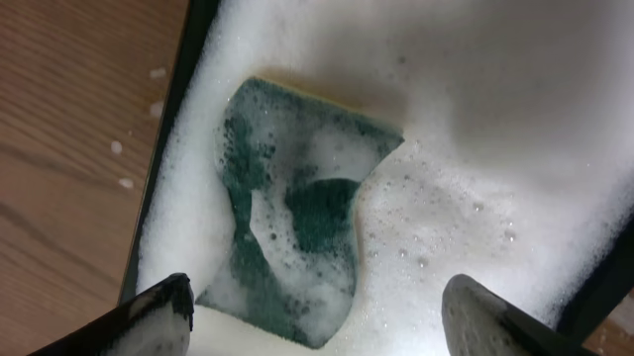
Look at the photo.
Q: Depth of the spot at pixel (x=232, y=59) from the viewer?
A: 0.157 meters
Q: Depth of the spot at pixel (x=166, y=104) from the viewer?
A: 0.172 meters
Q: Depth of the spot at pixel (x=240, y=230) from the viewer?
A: 0.149 meters
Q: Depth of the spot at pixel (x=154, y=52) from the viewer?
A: 0.166 meters
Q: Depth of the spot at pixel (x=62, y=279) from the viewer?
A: 0.224 meters
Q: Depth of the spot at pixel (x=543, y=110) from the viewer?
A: 0.137 meters
